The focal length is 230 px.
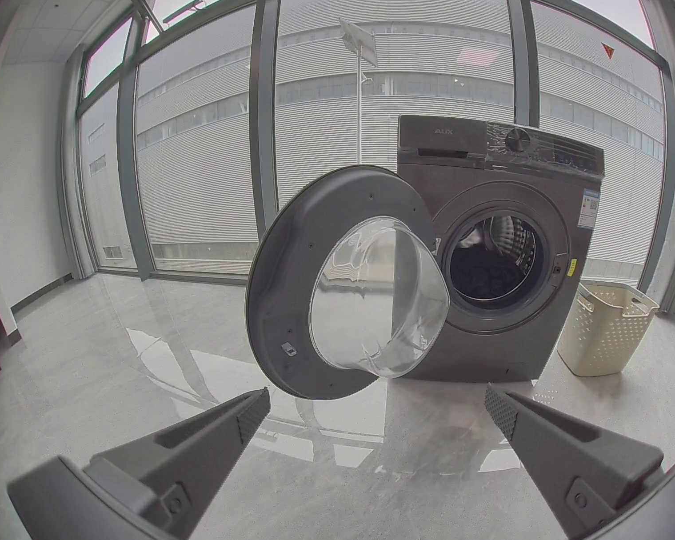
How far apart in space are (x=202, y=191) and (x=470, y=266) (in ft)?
5.731

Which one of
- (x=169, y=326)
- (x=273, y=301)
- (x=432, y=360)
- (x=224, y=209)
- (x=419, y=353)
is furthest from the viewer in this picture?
(x=224, y=209)

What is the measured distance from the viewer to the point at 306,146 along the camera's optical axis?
1.273 m

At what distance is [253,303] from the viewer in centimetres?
29.1

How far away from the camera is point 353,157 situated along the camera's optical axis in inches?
48.52

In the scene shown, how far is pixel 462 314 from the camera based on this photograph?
60.9 cm

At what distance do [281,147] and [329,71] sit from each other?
0.530 meters

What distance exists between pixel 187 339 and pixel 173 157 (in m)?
1.352

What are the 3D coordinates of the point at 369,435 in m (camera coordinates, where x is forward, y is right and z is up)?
(0.580, 0.079, -0.485)

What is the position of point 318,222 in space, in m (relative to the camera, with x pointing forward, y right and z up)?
(0.300, -0.025, 0.061)

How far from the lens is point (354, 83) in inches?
42.08

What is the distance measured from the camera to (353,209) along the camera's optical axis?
1.077ft

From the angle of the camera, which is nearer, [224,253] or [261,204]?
[261,204]

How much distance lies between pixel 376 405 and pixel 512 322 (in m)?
0.511

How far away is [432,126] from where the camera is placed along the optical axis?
1.497 ft

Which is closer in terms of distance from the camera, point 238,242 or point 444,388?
point 444,388

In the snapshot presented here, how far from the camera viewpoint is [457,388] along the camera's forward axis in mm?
688

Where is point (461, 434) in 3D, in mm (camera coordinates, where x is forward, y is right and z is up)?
(527, 353, -491)

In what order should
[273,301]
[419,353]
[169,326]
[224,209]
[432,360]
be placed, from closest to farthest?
[273,301], [419,353], [432,360], [169,326], [224,209]

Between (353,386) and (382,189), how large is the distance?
1.273 ft

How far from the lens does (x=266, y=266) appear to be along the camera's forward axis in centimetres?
29.0

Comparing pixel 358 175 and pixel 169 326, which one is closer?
pixel 358 175

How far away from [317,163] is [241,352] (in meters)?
1.081
